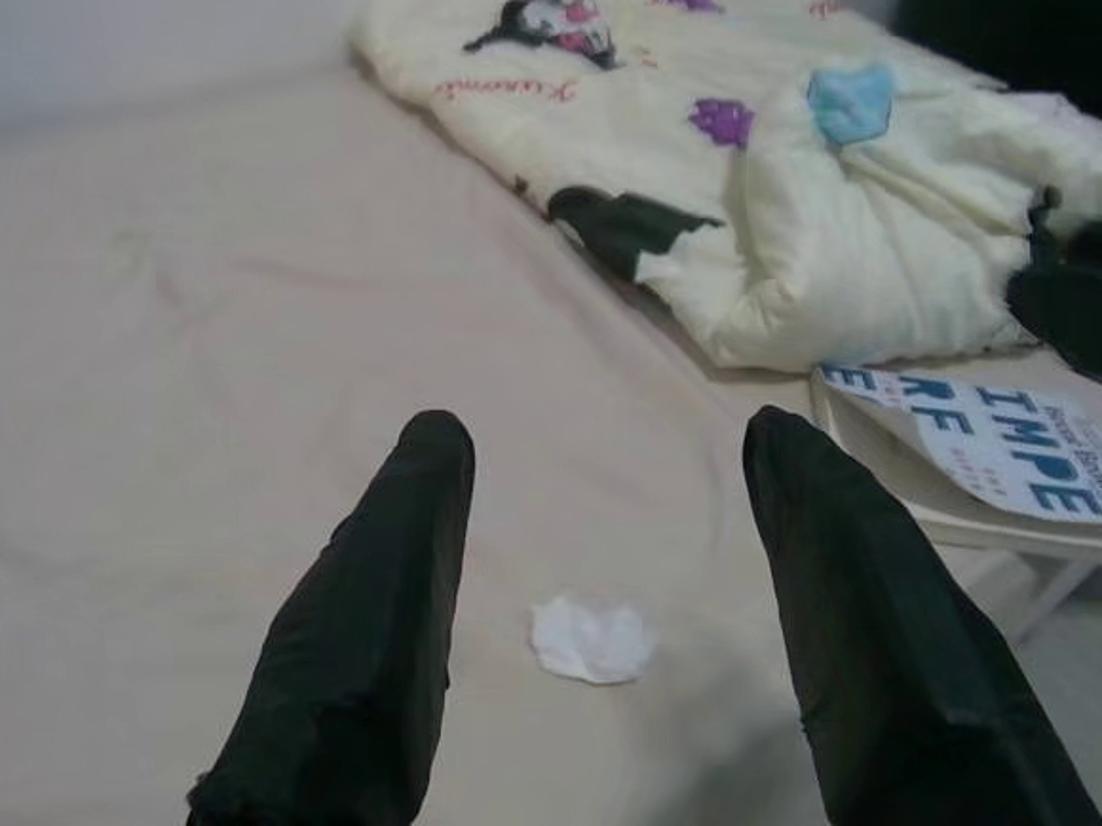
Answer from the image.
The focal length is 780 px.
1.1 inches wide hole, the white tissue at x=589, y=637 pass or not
No.
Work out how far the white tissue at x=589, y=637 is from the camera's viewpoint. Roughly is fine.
~46 centimeters.
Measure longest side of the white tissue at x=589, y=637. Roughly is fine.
~7 centimeters.
